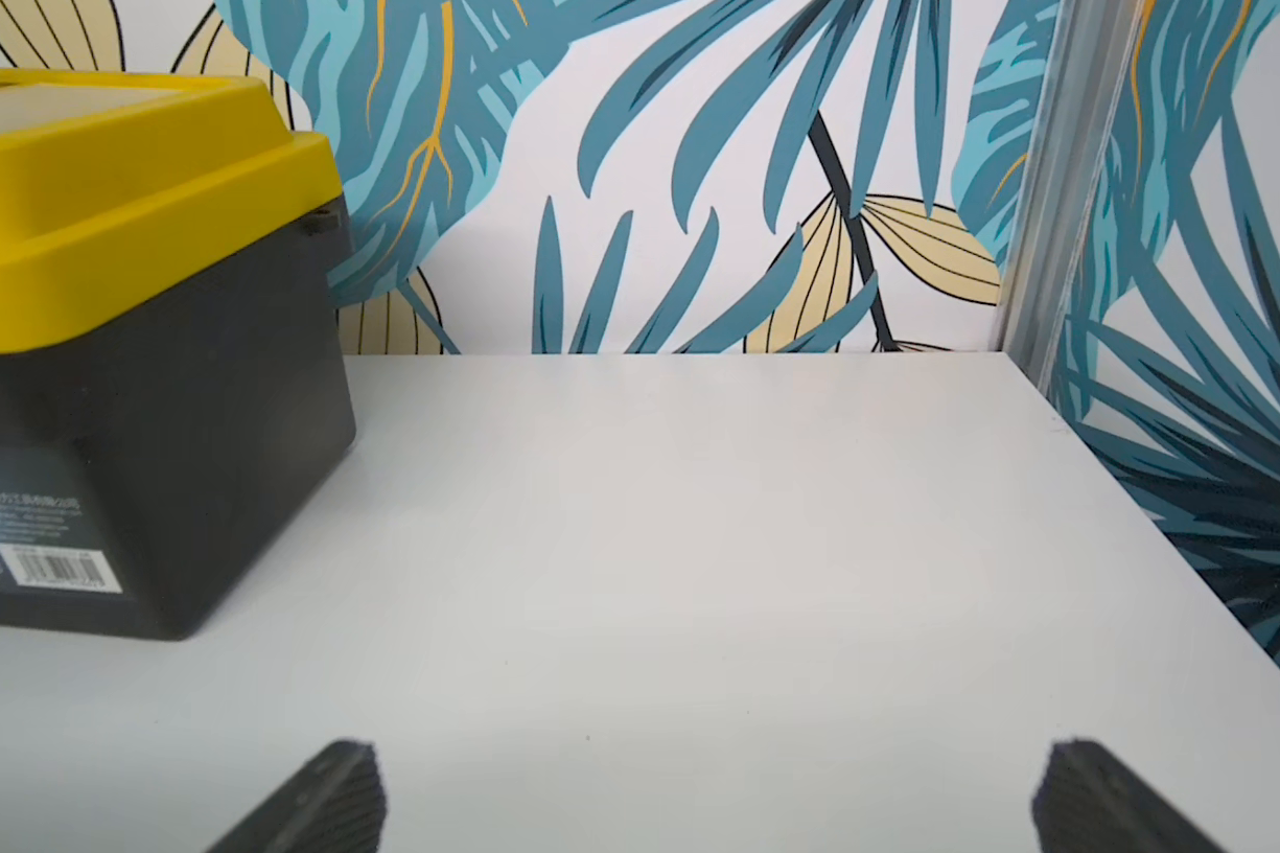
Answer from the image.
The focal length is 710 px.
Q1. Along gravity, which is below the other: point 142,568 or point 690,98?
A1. point 142,568

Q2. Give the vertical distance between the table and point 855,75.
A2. about 0.17m

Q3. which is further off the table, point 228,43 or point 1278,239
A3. point 228,43

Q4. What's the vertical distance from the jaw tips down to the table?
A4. about 0.14m

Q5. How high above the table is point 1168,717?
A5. about 0.00m

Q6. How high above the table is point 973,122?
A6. about 0.14m

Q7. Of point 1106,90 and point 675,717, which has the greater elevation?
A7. point 1106,90

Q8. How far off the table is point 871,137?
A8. about 0.13m

